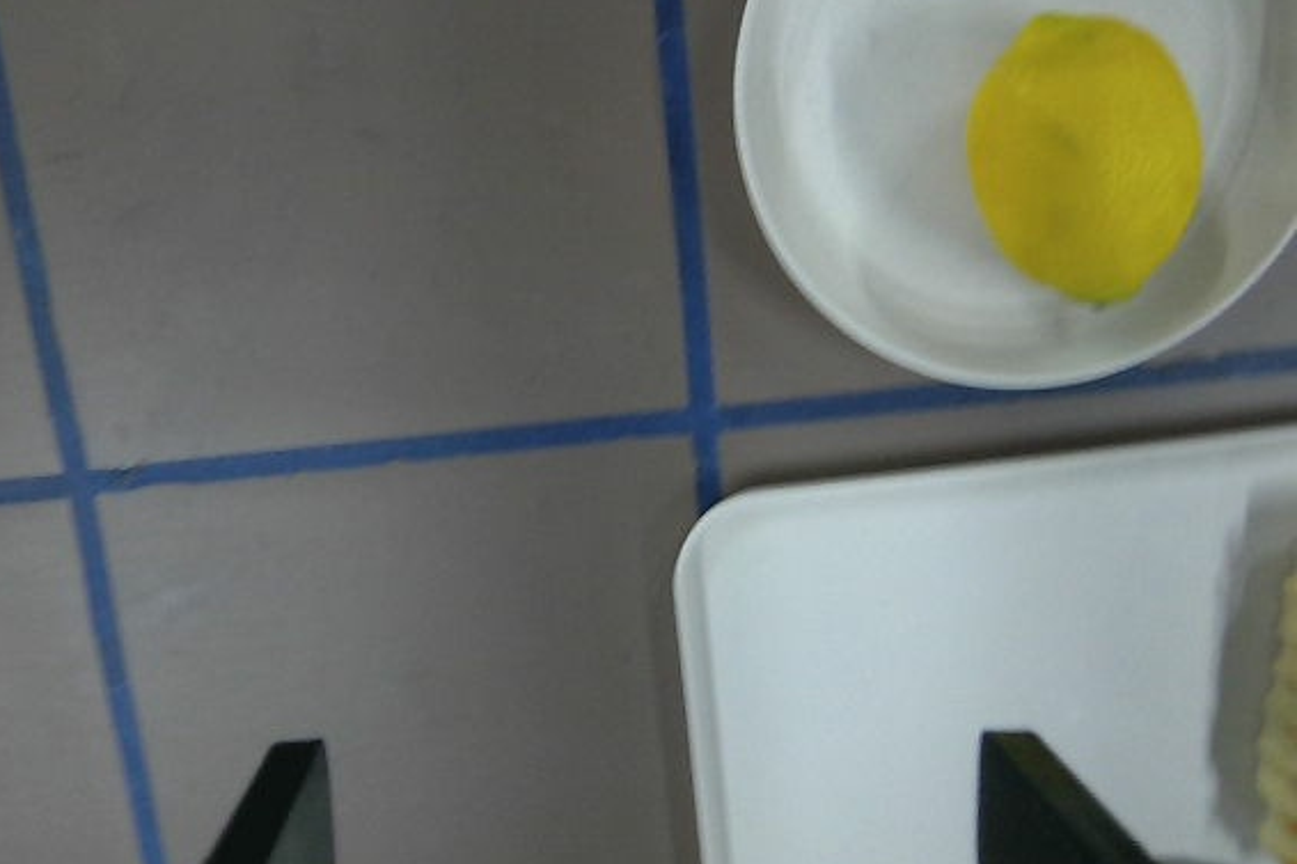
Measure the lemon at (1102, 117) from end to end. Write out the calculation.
Actual span ≈ 7.6 cm
Edges: (1027, 270), (1145, 32)
Span in pixels = sqrt((1145 - 1027)^2 + (270 - 32)^2) = 266 px
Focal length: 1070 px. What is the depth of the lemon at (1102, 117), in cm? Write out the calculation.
Distance = focal length * actual span / span in pixels = 1070 * 7.6 / 266 = 30.6 cm
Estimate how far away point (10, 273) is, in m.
0.389
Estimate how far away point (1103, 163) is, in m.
0.309
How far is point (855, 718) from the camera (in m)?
0.416
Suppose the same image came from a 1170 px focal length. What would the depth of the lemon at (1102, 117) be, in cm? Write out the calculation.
Distance = focal length * actual span / span in pixels = 1170 * 7.6 / 266 = 33.4 cm
